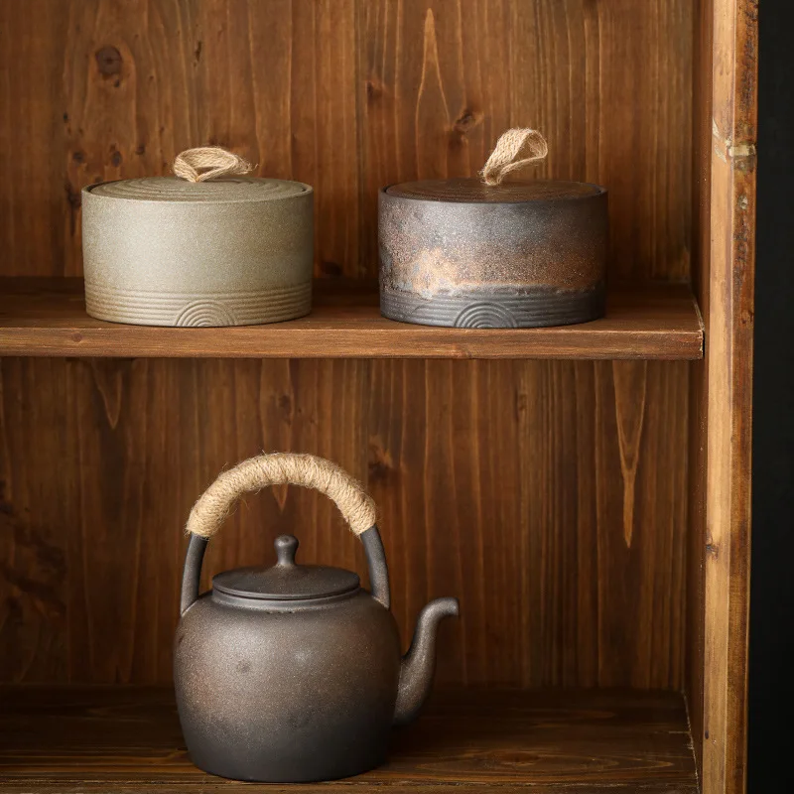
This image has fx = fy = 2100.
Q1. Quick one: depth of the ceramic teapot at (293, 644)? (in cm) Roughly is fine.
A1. 133

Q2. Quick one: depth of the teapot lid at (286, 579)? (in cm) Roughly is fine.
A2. 136

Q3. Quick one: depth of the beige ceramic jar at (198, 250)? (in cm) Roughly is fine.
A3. 131

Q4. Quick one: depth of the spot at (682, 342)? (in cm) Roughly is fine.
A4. 129

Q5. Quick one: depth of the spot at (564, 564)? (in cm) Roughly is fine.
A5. 152

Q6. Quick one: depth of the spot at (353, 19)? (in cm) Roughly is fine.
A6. 146

